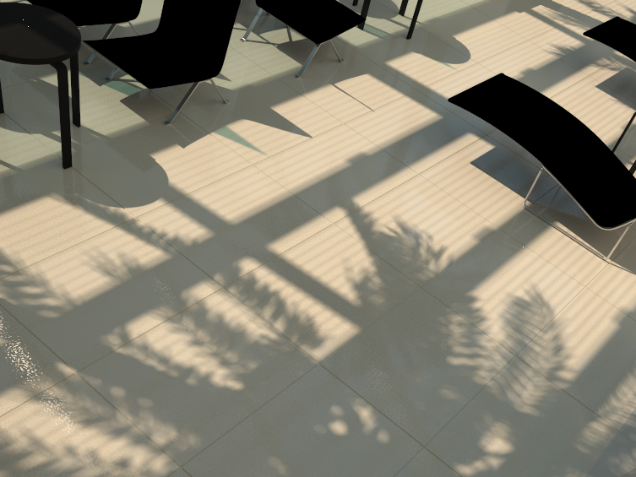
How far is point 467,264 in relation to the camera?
5.54 m

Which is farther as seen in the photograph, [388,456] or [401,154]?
[401,154]

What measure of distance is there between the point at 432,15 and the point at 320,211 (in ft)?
13.4

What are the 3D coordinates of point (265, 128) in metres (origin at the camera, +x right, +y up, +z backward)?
(-0.42, 0.85, -6.31)

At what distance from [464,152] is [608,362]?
2455mm

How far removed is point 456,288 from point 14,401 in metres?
3.02

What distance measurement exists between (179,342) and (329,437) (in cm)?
106

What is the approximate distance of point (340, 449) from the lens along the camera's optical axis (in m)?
3.97

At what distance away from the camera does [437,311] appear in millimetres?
5056

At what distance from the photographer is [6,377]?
12.7ft

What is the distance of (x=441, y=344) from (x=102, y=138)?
289 centimetres

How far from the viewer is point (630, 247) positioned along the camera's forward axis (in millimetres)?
6220

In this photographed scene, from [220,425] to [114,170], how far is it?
228cm

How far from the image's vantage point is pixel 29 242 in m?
4.71

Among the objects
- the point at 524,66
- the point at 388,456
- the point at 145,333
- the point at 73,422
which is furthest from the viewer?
the point at 524,66

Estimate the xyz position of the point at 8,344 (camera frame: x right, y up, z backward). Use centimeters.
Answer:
(-170, -57, -406)

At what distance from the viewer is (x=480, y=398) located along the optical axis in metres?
4.51

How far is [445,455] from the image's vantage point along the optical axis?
161 inches

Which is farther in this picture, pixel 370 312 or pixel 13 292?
pixel 370 312

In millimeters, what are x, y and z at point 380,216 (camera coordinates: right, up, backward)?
(475, 157, -5751)

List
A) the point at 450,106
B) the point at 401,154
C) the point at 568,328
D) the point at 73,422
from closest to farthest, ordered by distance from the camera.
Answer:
the point at 73,422 → the point at 568,328 → the point at 401,154 → the point at 450,106

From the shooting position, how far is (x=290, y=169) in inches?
235

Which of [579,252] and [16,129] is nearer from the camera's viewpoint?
[16,129]
